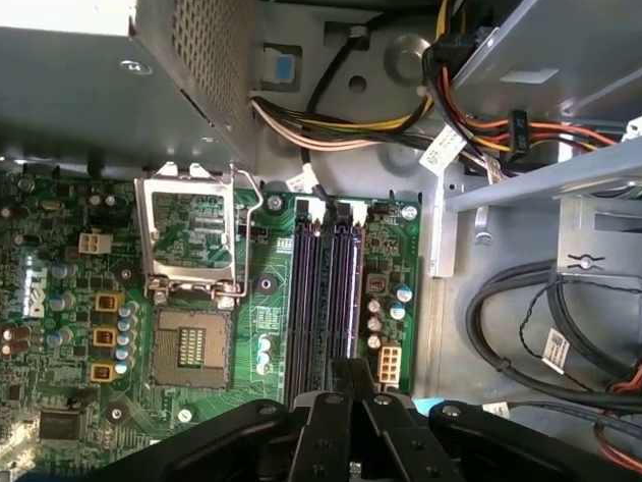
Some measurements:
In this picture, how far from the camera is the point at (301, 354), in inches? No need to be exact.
Approx. 8 inches.
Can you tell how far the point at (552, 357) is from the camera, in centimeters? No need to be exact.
Approx. 22 centimeters.
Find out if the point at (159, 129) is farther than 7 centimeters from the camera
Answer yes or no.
Yes.
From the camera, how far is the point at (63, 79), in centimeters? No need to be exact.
Approx. 10 centimeters.
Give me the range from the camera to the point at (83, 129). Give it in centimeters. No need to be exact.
Approx. 15 centimeters.
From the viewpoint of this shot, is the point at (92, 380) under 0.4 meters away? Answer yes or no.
Yes.
